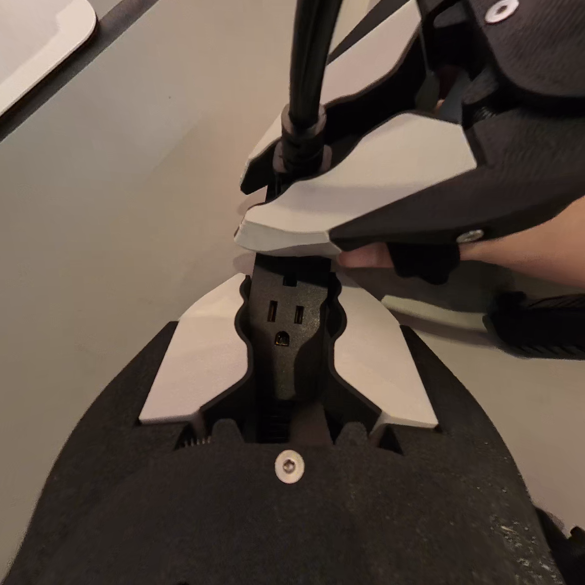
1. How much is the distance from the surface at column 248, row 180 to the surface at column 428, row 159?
8.5 centimeters
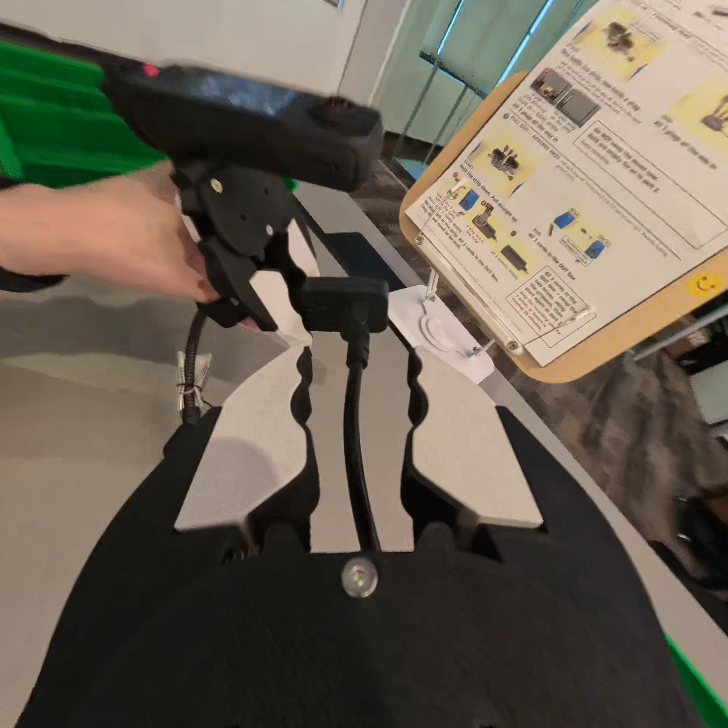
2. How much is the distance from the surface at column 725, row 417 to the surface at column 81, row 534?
463.6 centimeters
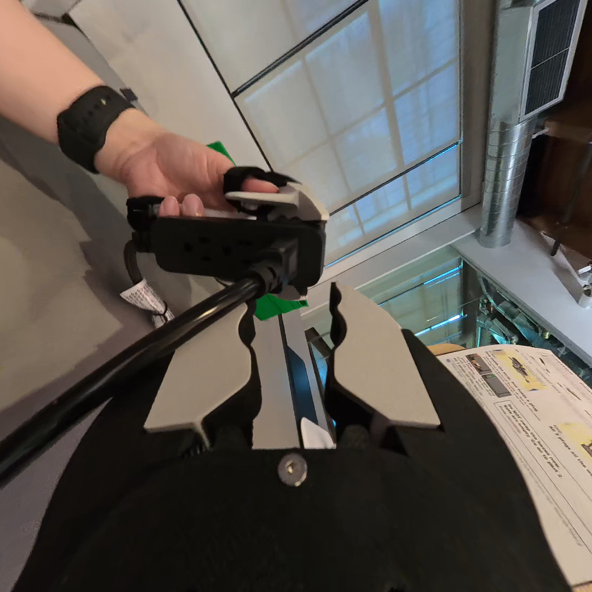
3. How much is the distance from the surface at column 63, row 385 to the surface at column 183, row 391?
15.4 centimeters
